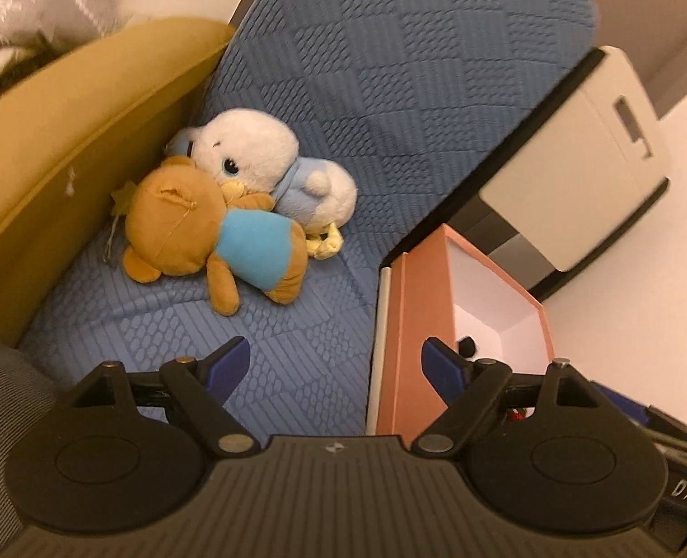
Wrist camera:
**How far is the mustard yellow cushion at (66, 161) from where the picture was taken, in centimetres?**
17.5 centimetres

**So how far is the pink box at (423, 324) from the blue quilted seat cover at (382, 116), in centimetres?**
27.1 centimetres

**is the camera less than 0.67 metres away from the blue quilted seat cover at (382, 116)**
Yep

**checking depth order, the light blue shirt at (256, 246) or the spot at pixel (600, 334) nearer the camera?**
The light blue shirt at (256, 246)

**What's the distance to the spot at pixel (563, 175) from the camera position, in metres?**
0.432 metres

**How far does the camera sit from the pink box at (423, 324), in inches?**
16.5 inches

